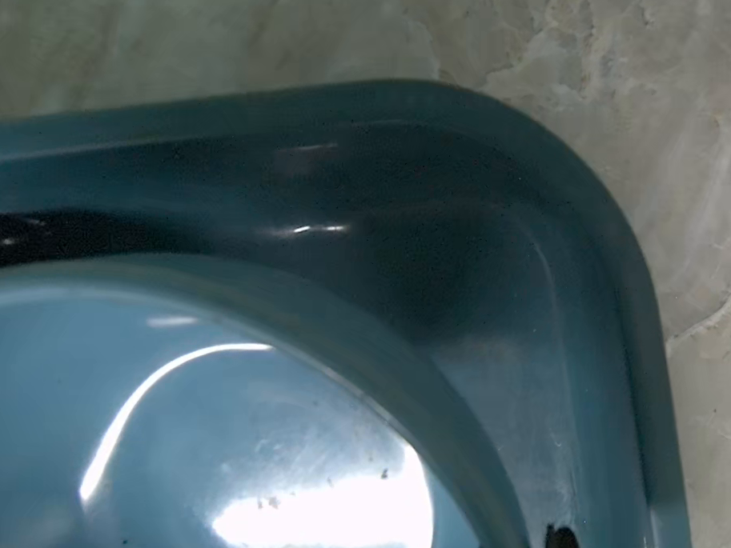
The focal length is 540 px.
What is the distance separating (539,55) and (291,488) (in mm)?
131

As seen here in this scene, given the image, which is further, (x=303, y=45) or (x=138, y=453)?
(x=303, y=45)

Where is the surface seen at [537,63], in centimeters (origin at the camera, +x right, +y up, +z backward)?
(5.4, 6.2, -16.0)

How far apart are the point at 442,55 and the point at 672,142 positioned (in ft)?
0.254

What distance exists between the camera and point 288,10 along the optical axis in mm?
187

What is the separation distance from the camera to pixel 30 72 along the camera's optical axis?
22.2 centimetres

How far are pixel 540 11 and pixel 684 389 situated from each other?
4.79 inches

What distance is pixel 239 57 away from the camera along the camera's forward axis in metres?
0.195

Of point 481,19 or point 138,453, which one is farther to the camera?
point 481,19

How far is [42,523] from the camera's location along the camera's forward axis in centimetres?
13.2

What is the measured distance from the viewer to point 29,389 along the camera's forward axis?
12.1 centimetres

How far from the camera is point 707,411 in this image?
152mm

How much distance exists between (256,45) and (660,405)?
0.536 ft

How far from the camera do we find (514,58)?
0.163 meters

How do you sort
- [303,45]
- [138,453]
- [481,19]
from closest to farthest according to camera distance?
[138,453] → [481,19] → [303,45]

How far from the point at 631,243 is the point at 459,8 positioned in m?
0.108

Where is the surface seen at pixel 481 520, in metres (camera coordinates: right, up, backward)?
(0.016, -0.031, -0.074)

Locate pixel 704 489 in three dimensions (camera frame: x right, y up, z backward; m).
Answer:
(0.108, -0.066, -0.154)

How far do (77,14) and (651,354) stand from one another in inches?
8.36

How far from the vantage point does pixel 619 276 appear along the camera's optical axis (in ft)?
0.303

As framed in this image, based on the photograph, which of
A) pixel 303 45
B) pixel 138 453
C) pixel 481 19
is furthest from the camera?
pixel 303 45

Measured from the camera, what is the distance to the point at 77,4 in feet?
0.700
